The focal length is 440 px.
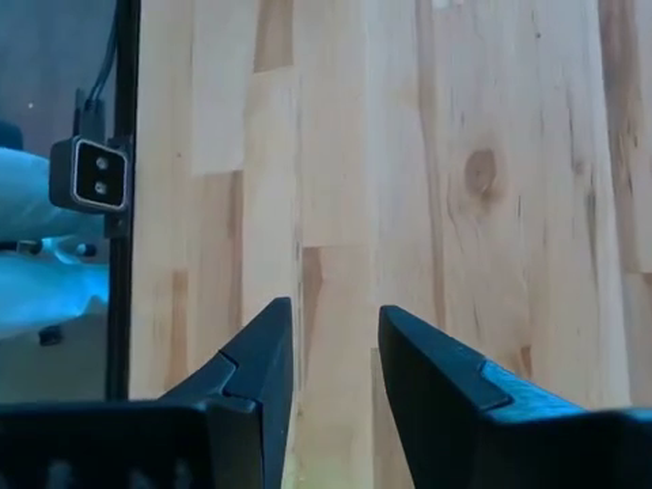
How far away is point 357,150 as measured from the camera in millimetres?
284

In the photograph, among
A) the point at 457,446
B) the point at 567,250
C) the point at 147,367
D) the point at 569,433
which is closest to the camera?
the point at 569,433

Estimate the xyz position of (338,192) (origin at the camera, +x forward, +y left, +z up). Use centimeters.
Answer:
(28.5, -0.8, 3.4)

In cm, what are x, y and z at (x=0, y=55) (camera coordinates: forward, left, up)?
(161.1, 124.5, 72.5)

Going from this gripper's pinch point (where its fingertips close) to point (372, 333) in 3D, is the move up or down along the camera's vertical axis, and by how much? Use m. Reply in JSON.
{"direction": "down", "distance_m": 0.036}

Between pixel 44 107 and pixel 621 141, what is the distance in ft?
5.801

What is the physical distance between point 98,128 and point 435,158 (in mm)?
243

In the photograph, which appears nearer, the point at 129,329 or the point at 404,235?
the point at 404,235

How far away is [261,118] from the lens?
30.7cm

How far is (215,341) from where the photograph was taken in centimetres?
30.2

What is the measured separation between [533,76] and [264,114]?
169mm

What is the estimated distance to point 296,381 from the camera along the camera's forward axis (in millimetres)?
282

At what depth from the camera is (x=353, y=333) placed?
27.3 centimetres

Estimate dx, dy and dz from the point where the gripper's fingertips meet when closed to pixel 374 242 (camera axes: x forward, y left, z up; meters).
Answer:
(0.165, -0.024, 0.020)

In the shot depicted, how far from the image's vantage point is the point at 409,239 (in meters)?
0.269

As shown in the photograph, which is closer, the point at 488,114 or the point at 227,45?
the point at 488,114

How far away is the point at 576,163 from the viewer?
24.5 cm

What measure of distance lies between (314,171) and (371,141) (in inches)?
1.63

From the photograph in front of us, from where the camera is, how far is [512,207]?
0.253m

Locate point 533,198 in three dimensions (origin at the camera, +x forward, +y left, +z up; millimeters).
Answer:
(250, -115, 25)

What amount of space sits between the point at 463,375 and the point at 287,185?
0.239 metres

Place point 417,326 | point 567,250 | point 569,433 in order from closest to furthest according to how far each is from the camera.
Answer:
point 569,433, point 417,326, point 567,250

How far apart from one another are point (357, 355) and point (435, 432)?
0.659 feet

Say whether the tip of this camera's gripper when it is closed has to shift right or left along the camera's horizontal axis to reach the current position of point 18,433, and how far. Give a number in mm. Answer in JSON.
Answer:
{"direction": "left", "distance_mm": 31}

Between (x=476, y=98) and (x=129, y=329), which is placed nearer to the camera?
(x=476, y=98)

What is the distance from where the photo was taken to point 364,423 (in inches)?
10.49

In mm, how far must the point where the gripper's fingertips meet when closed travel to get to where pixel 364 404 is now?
177
